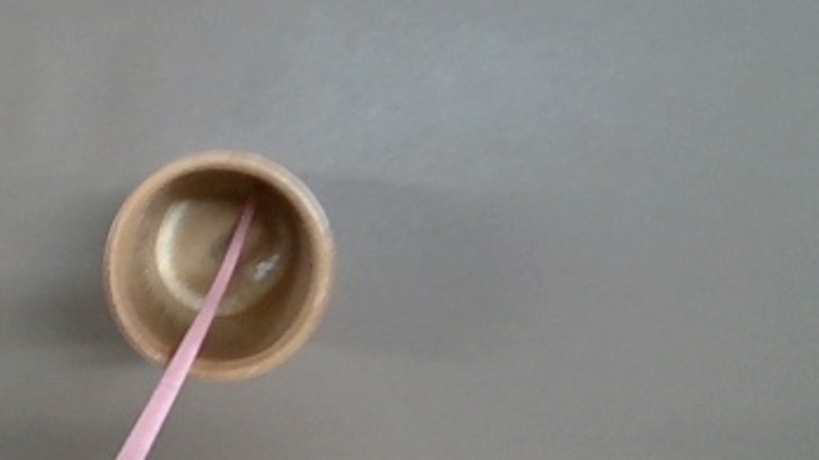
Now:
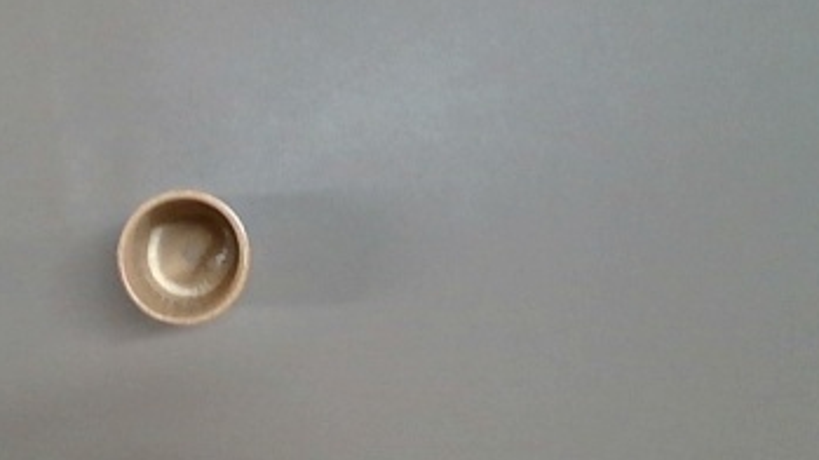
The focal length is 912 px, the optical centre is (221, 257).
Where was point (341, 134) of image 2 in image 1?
[461, 92]
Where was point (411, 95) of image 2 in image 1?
[578, 49]
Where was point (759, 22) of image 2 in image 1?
out of view
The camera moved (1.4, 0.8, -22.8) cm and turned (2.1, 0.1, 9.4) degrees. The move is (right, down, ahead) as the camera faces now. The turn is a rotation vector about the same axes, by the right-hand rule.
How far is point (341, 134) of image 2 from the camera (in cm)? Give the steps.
Same point in image 1: (461, 92)
Lens distortion: small
Without the rotation = (461, 92) rotated by (-2.1, -0.1, -9.4) degrees = (430, 90)
Shift in x = 430 - 341 = 89 px
Pixels from centre = 430 - 221 = 209 px
Depth = (focal length * move right - pixels from centre * move ahead) / shift = (912 * 1.4 - 209 * (-22.8)) / 89 = (1276.8 - (-4765.2)) / 89 = 6042 / 89 = 67.9 cm
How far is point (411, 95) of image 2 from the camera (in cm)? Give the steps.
Same point in image 1: (578, 49)
Lens distortion: small
Without the rotation = (578, 49) rotated by (-2.1, -0.1, -9.4) degrees = (537, 29)
Shift in x = 537 - 411 = 126 px
Pixels from centre = 537 - 221 = 316 px
Depth = (focal length * move right - pixels from centre * move ahead) / shift = (912 * 1.4 - 316 * (-22.8)) / 126 = (1276.8 - (-7204.8)) / 126 = 8481.6 / 126 = 67.3 cm
